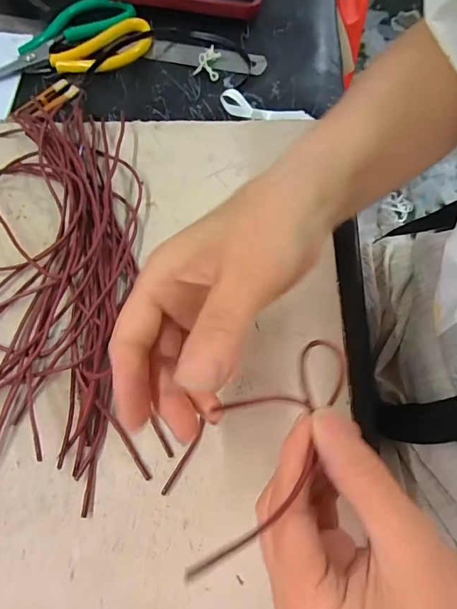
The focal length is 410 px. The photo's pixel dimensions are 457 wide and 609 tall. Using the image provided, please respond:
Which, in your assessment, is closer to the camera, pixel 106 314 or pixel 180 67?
pixel 106 314

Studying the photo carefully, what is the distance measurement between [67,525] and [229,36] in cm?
46.1

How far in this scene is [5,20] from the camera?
0.449m

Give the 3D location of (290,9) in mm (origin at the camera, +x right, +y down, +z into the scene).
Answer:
(65, -311, 454)

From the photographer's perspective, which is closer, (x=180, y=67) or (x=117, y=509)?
(x=117, y=509)

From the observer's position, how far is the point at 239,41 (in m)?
0.435

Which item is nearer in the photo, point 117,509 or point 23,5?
point 117,509

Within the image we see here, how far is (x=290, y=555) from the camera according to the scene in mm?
146

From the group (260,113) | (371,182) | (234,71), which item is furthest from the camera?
(234,71)

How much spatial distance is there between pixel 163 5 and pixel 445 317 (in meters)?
0.410

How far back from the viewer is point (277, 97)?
15.77 inches

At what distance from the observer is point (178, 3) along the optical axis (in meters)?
0.433

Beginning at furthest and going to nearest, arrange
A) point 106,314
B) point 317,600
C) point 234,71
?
point 234,71
point 106,314
point 317,600

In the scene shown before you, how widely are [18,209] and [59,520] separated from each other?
0.757ft

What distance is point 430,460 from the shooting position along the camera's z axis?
33.7cm

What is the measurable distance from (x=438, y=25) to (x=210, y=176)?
0.173 metres

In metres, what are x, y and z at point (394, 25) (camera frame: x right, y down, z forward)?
(0.643, -1.080, 1.673)

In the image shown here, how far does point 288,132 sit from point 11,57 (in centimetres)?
29.3

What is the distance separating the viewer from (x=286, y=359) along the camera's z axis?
0.905 feet

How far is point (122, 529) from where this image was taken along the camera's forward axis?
0.775ft

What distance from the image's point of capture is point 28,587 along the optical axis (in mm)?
224

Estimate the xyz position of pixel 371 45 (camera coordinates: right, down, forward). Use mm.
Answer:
(531, -965, 1605)

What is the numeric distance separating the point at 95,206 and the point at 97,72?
7.70 inches
